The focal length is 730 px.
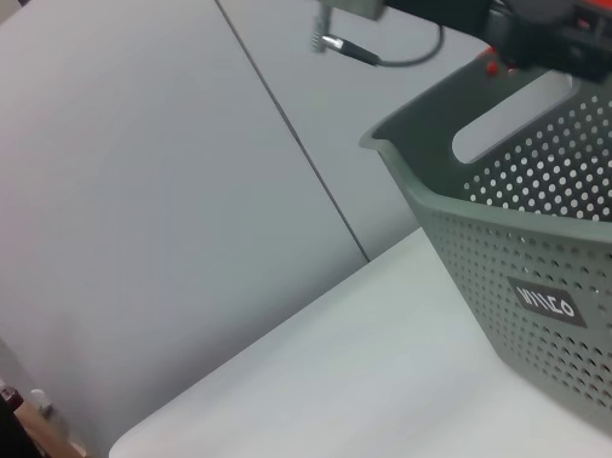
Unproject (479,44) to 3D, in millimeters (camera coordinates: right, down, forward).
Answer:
(217, -231, 913)

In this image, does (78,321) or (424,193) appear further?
(78,321)

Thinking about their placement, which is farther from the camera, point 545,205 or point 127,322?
point 127,322

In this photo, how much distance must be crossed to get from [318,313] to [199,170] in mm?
217

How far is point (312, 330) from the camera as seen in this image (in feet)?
2.525

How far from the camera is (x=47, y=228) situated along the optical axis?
2.694ft

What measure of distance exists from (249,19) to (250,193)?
19.8cm

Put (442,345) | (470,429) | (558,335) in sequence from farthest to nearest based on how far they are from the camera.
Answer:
1. (442,345)
2. (470,429)
3. (558,335)

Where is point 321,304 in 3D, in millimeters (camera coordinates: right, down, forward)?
(18, 85, 817)

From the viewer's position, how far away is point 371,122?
898 millimetres

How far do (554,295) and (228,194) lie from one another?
0.566 m

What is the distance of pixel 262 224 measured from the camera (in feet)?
2.904

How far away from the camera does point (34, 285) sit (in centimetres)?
82.8

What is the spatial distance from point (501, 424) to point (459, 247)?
12.5cm

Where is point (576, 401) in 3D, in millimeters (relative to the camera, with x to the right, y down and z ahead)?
(152, 97, 411)

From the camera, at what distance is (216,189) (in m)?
0.863

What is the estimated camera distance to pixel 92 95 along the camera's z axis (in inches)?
31.87

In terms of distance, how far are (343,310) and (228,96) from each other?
0.282m

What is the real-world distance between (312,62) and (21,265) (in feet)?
1.308

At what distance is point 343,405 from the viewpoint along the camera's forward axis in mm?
600

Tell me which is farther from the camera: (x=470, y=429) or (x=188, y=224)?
(x=188, y=224)

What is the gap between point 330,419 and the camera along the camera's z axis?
58.9cm

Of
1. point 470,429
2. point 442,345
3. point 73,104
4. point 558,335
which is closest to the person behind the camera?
point 558,335
